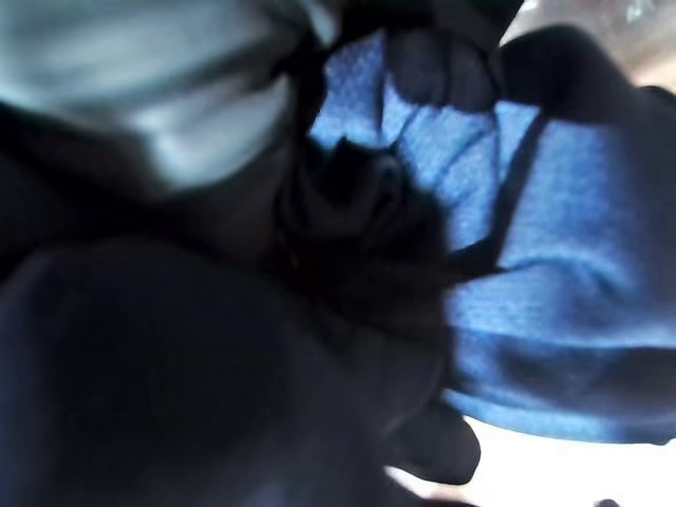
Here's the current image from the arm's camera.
how far the point at (150, 166) from the point at (277, 293)
In cm, please. Roughly is fine.
Around 4 centimetres.
Which one is deeper in the image, the point at (41, 334) or the point at (248, 120)?
The point at (248, 120), it's more distant.
So which is further, the point at (252, 392) or the point at (170, 196)?
The point at (170, 196) is the more distant one.
Estimate the camera's range to the point at (148, 126). In cm, please. Roughly is fine.
Close to 7 centimetres.
Guess how far the point at (277, 293) is from the lens. In cm, please. Roughly is fine.
About 7 centimetres.
